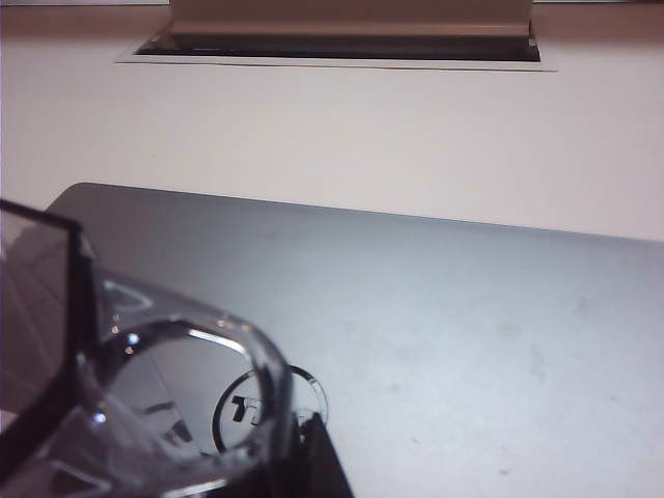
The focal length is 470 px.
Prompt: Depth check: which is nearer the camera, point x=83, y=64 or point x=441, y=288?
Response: point x=441, y=288

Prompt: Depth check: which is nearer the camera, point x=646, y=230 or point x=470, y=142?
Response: point x=646, y=230

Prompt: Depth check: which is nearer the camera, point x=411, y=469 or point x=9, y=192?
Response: point x=411, y=469

